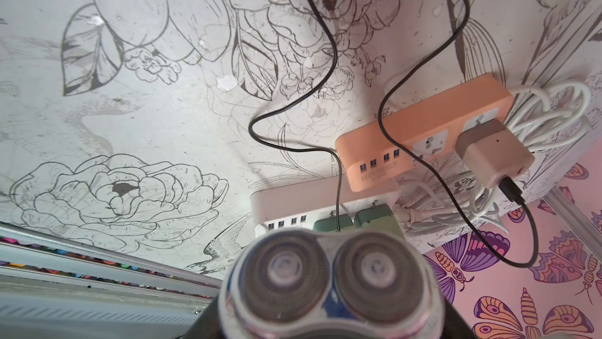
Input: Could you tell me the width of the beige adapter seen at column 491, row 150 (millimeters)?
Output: 46 mm.
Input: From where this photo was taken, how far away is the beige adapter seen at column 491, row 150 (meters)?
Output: 0.221 m.
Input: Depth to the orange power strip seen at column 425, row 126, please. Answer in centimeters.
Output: 21.9 cm.
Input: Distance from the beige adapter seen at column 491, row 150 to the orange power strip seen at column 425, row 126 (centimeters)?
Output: 6.1 cm.
